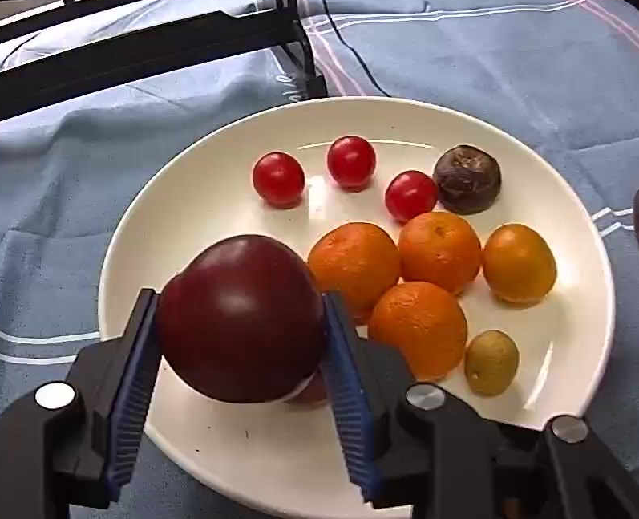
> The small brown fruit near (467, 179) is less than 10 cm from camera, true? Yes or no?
no
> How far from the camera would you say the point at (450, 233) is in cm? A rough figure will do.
Measured from the camera, the point at (450, 233) is 23 cm away.
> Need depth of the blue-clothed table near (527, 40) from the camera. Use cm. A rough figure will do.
The blue-clothed table near (527, 40) lies at roughly 43 cm from the camera.
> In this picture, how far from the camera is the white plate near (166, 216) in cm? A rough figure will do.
From the lens, the white plate near (166, 216) is about 27 cm away.
